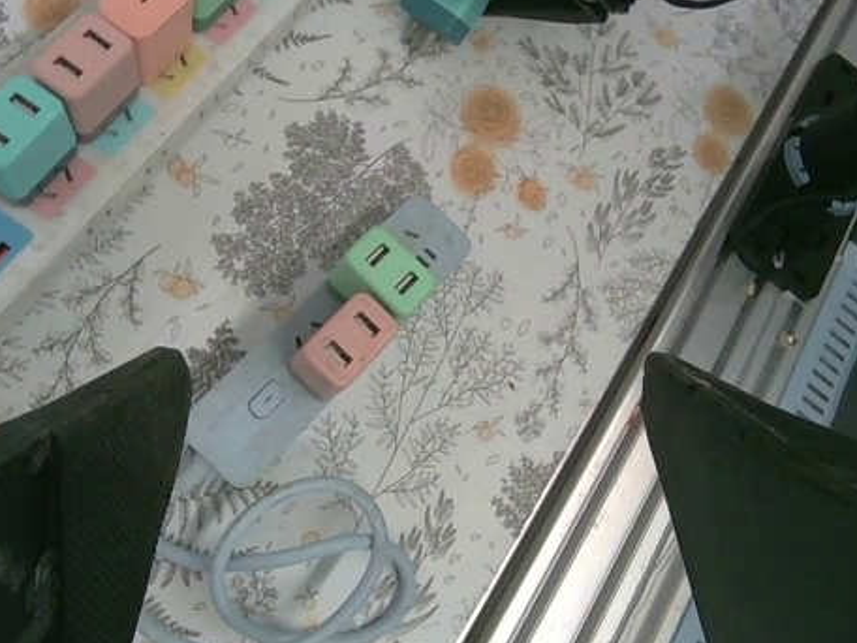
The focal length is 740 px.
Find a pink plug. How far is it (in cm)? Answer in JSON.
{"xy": [344, 346], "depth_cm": 31.4}
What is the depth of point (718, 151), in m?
0.500
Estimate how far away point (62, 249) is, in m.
0.340
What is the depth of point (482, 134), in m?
0.451
